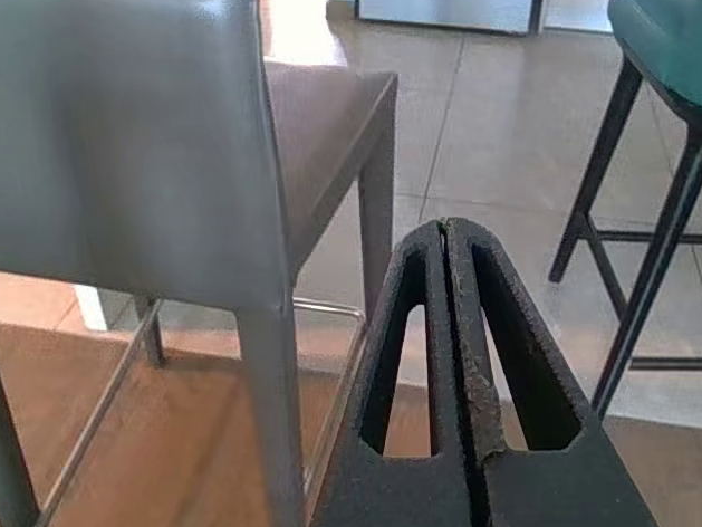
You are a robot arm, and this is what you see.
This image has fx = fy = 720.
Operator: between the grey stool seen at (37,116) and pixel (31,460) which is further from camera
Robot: Pixel (31,460)
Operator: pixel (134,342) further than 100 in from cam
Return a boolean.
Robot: False
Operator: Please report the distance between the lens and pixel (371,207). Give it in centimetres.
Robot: 95.2 cm
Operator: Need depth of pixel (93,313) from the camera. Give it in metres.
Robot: 1.329 m
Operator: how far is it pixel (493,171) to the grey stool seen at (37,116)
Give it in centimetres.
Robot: 143.9 cm
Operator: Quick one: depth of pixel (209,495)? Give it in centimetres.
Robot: 107.4 cm
